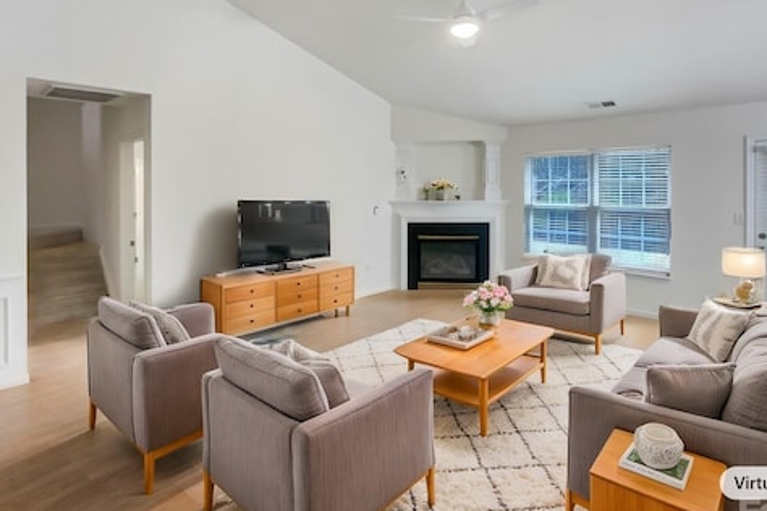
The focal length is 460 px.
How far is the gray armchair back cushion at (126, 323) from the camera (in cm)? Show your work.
Edges: (97, 310), (164, 341)
Real span ≈ 40.1 cm
Apparent span = √((164 − 97)² + (341 − 310)²) = 74 px
Distance from the camera = focal length × real span / apparent span = 460 × 40.1 / 74 = 249.3 cm
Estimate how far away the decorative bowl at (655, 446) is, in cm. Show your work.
Edges: (632, 444), (683, 444)
Real span ≈ 18.3 cm
Apparent span = 683 − 632 = 51 px
Distance from the camera = focal length × real span / apparent span = 460 × 18.3 / 51 = 165.1 cm
